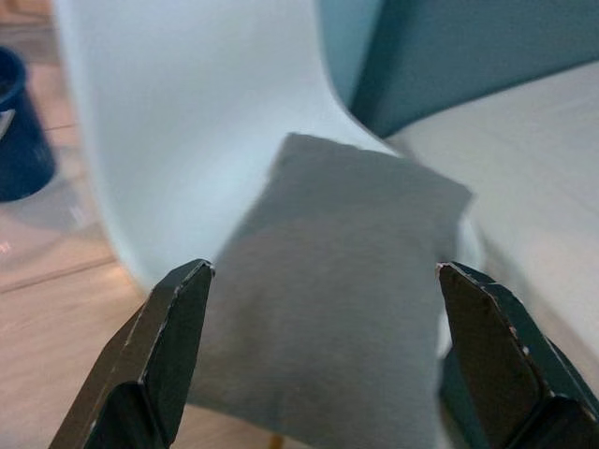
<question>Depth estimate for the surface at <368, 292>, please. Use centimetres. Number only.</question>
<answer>37</answer>
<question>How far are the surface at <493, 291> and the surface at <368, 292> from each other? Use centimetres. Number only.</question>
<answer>29</answer>
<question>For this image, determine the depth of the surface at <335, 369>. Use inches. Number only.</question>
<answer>13</answer>
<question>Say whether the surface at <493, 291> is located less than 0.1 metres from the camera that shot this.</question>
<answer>Yes</answer>
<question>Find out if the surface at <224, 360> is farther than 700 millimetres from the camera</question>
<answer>No</answer>
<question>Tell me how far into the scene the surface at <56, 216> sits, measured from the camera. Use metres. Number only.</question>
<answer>0.83</answer>
